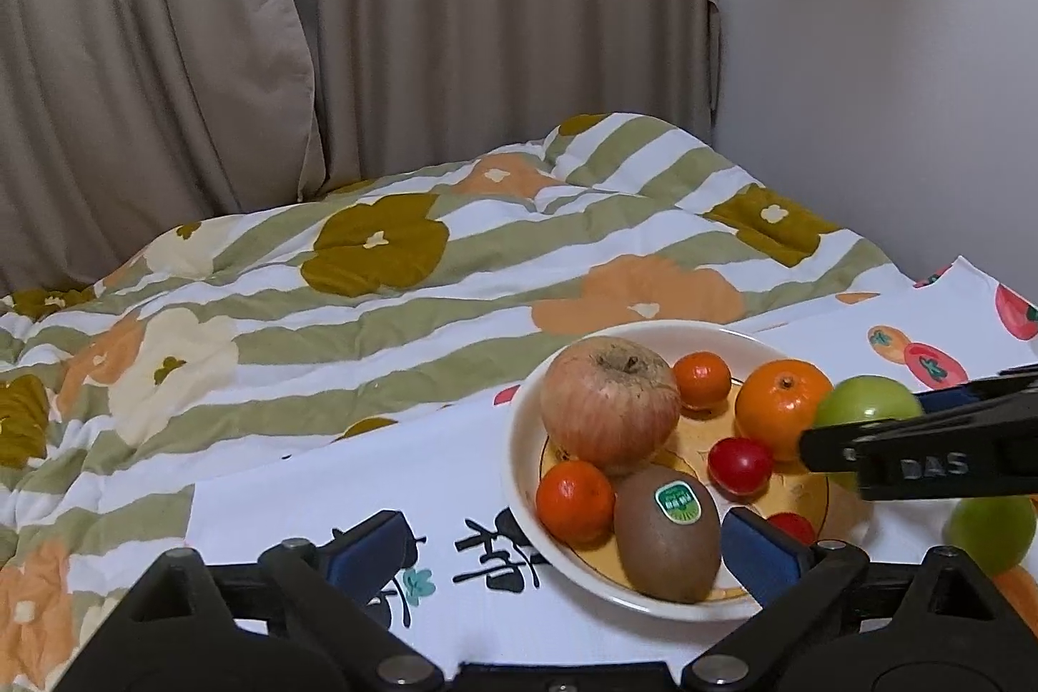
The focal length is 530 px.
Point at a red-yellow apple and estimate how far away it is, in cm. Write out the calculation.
Position in the image: (608, 403)
Edge pixels: (548, 368), (668, 437)
Apparent span = sqrt((668 - 548)**2 + (437 - 368)**2) = 138 px
True span ~ 6.7 cm
Depth = focal length * true span / apparent span = 530 * 6.7 / 138 = 25.7 cm
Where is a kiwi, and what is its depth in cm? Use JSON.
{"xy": [668, 531], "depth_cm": 21.4}
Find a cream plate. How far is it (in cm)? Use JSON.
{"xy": [521, 463], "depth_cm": 26.7}
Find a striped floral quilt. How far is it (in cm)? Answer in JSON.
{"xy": [428, 299], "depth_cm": 73.2}
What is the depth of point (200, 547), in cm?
25.5
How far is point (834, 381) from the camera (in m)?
0.337
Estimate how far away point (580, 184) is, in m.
1.030
